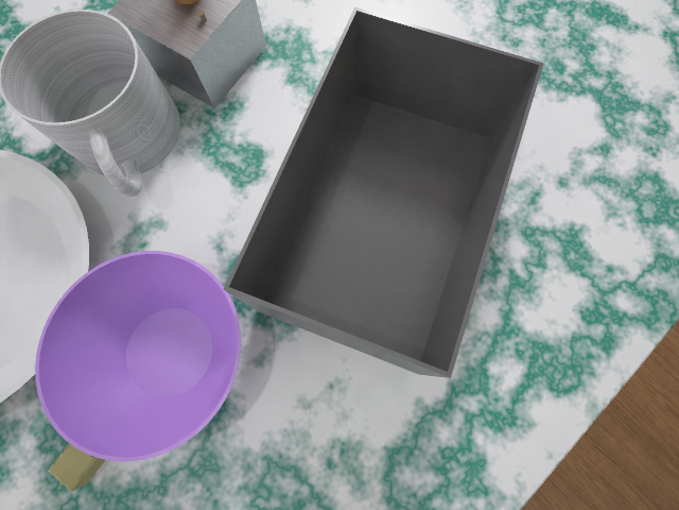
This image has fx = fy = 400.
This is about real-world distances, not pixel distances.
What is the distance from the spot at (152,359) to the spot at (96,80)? 9.0 inches
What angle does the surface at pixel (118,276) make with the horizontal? 63°
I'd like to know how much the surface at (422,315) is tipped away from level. 0°
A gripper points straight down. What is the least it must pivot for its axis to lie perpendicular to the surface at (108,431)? 59°
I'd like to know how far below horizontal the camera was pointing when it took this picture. 74°
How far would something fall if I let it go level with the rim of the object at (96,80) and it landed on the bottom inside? 2.6 inches
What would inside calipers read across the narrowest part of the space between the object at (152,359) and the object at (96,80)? 1.8 inches
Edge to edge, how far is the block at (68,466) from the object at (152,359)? 0.9 inches
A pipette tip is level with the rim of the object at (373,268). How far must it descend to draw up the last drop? 3.2 inches
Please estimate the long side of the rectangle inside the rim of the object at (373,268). 7.5 inches
